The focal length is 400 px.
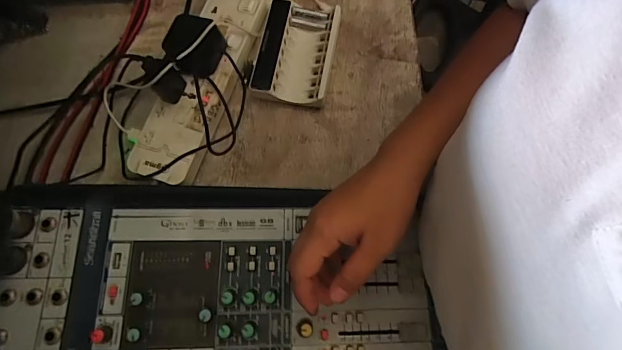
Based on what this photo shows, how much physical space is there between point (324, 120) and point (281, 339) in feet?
0.74

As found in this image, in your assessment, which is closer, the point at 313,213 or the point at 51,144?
the point at 313,213

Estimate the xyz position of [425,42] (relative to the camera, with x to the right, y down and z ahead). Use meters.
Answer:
(0.388, -0.450, 1.328)

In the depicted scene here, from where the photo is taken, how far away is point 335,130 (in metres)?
0.45

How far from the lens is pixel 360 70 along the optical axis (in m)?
0.46

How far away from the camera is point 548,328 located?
165 millimetres

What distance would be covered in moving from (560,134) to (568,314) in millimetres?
71

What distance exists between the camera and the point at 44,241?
0.34 m

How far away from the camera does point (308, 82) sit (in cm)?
45.1

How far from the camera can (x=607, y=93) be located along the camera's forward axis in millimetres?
156

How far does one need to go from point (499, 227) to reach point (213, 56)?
333 millimetres

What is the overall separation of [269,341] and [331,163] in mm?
183

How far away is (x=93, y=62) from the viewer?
49.1 centimetres

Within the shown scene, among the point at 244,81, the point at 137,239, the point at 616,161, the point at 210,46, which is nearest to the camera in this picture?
the point at 616,161

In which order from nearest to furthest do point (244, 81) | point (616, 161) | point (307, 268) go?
point (616, 161) → point (307, 268) → point (244, 81)

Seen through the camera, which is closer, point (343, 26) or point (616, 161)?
point (616, 161)

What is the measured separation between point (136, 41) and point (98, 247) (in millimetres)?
273

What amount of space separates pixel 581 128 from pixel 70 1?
1.873ft

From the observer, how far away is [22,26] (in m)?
0.49

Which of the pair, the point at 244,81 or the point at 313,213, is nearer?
the point at 313,213

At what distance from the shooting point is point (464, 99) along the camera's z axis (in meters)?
0.31

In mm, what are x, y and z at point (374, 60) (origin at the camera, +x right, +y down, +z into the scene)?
(75, -135, 464)

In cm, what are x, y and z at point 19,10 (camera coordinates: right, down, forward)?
(-36.7, -20.8, 49.7)
